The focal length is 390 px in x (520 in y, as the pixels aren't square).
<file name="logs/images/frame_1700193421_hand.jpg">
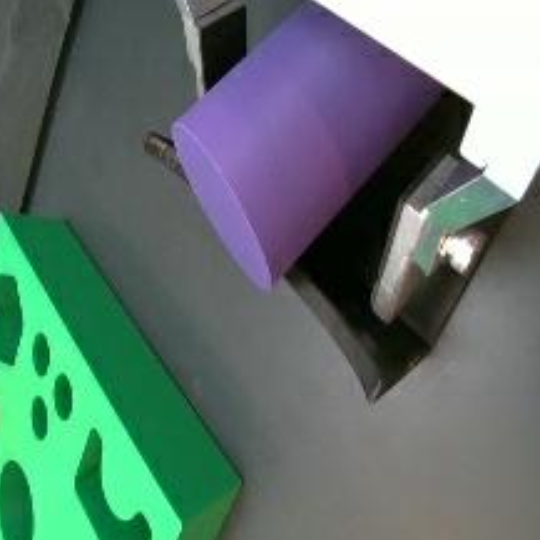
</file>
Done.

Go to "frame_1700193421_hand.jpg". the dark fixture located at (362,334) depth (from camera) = 5.1 inches
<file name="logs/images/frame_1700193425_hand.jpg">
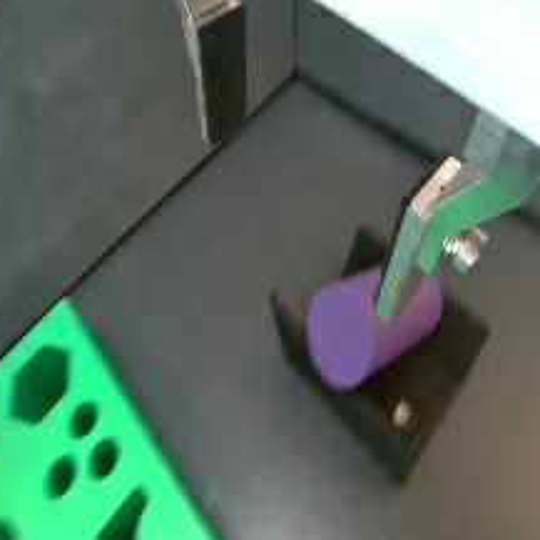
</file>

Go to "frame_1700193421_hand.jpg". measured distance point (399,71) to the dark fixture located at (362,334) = 2.5 inches
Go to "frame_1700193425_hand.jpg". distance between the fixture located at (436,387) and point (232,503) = 6.7 inches
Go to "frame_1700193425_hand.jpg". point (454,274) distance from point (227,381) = 8.4 inches
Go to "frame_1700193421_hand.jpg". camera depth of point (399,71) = 4.8 inches
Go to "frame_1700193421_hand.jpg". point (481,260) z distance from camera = 6.4 inches
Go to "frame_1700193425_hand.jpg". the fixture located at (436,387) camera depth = 11.7 inches
